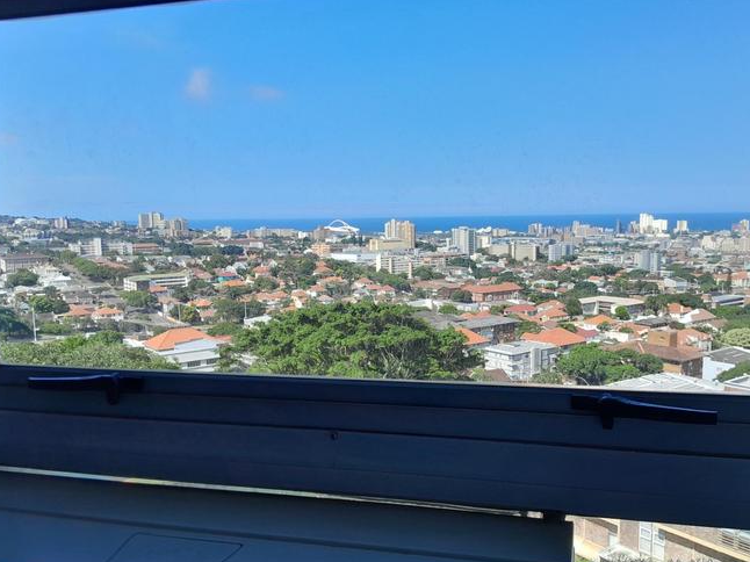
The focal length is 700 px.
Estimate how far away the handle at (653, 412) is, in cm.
62.0
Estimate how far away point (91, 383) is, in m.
0.73
